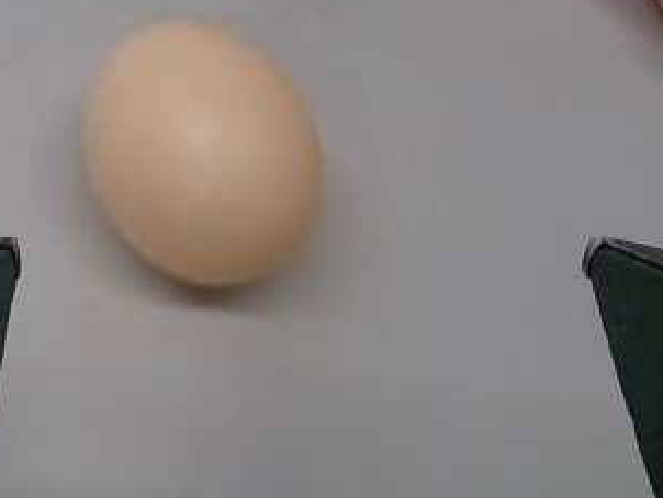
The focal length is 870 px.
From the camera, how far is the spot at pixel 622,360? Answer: 10 cm.
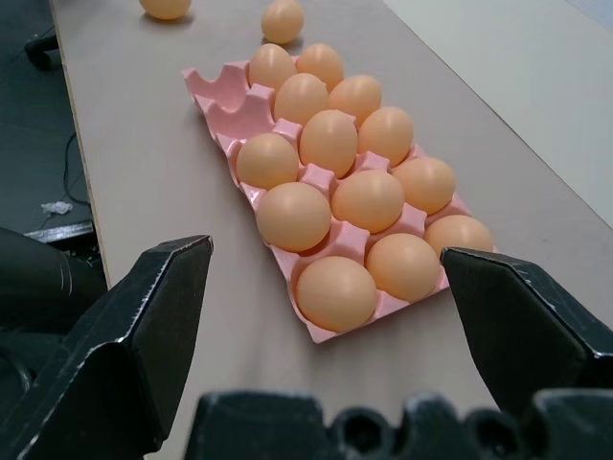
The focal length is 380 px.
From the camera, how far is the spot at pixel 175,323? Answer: 7 cm.
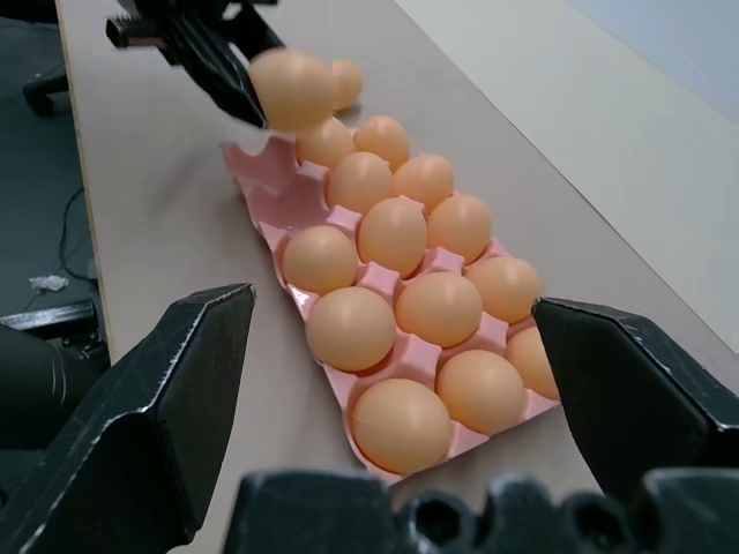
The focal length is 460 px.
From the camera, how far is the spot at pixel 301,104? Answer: 25 cm.
